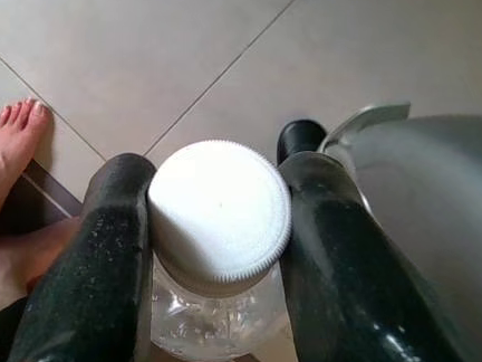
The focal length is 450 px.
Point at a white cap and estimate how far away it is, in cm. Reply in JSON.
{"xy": [220, 210], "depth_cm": 8.1}
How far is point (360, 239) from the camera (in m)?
0.066
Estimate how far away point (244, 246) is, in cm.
7.8
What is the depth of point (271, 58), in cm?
59.8
